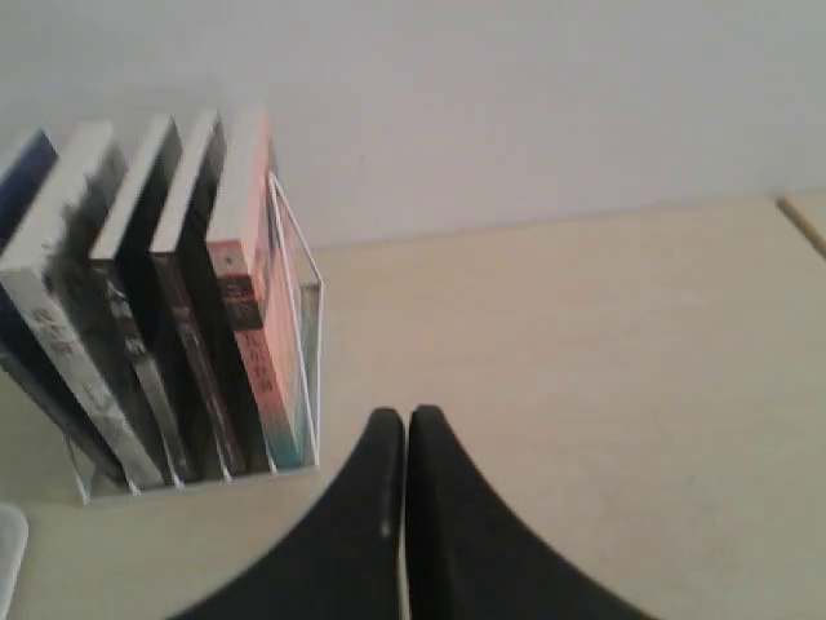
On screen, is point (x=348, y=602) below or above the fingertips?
Below.
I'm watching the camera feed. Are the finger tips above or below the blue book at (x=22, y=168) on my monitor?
Below.
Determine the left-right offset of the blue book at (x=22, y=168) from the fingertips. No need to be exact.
Left: 23 cm.
